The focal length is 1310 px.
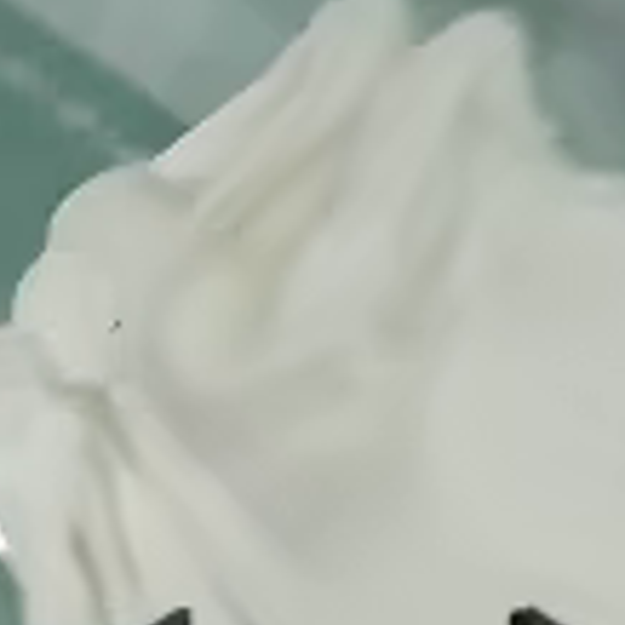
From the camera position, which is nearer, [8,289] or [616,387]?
[616,387]

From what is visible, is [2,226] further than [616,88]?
Yes

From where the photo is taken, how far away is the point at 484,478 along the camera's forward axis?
0.340 m

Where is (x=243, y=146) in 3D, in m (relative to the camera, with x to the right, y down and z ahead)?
(-0.019, -0.047, 0.378)

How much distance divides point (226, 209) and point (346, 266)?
0.138 ft

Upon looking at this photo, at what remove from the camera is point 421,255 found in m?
0.351

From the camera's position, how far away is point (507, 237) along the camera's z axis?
13.57 inches

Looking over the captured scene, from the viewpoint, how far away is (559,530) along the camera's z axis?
0.331 metres

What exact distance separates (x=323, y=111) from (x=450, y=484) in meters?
0.109

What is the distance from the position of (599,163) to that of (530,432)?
0.232ft

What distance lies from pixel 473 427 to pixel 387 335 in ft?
0.113

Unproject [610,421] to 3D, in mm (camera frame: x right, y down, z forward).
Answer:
(75, 27, 329)

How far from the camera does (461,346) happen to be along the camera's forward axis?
0.346 m

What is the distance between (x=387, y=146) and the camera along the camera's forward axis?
1.172 feet

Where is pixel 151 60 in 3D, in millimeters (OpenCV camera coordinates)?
(-51, -80, 422)

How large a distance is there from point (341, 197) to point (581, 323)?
0.248 ft

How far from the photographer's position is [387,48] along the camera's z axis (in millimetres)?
361

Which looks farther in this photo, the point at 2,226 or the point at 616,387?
the point at 2,226

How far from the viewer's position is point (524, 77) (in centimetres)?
34.5

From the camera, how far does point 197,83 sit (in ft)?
1.349

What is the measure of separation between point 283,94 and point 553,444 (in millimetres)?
124
